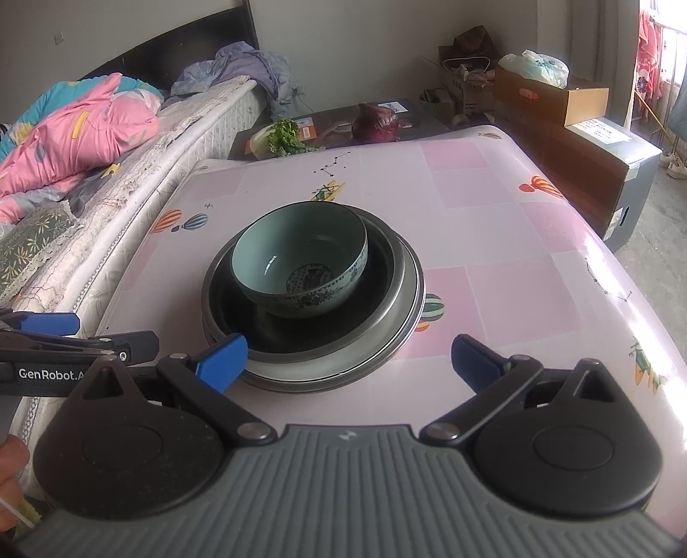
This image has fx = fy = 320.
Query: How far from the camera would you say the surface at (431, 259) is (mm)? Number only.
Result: 327
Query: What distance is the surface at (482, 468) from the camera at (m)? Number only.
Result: 0.043
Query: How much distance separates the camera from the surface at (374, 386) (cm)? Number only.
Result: 23.6
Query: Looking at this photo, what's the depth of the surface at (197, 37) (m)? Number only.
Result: 1.361
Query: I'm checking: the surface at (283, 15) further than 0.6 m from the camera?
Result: yep
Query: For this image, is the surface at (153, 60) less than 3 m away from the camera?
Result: yep
